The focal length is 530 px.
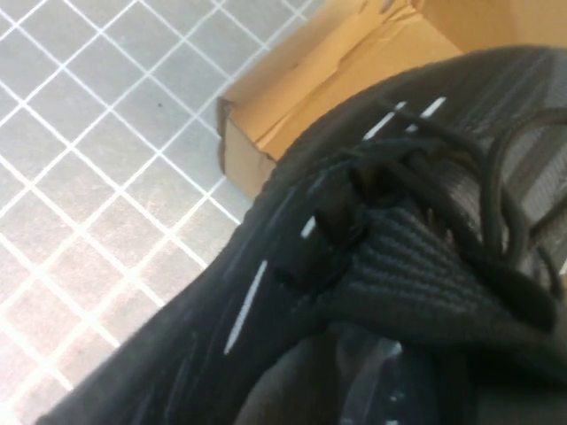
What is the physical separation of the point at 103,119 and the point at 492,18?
291 millimetres

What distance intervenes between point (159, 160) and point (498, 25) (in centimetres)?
26.3

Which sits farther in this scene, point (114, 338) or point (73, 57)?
point (73, 57)

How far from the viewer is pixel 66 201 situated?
1.263ft

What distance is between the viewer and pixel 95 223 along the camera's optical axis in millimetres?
383

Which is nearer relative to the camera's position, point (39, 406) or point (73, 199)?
point (39, 406)

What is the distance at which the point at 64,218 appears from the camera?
15.05 inches

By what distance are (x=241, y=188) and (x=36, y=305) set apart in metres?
0.162

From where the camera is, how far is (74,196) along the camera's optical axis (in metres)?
0.386

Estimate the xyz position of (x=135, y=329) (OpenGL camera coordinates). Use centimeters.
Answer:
(-9.8, -7.7, -37.1)

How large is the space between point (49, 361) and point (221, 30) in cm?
27.5

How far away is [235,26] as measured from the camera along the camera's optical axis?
42.3 cm

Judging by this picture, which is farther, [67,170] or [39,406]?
[67,170]

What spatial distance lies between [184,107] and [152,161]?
4.9 cm

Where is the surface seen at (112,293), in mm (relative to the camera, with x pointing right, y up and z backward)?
(-115, -52, -375)

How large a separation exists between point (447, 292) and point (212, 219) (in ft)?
1.015

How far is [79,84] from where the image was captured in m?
0.403

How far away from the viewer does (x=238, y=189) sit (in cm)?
39.7

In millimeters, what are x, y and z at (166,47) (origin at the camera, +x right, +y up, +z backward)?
(-85, 133, -415)

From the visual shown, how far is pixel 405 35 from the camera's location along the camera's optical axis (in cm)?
41.2

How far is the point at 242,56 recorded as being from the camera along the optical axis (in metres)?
0.419
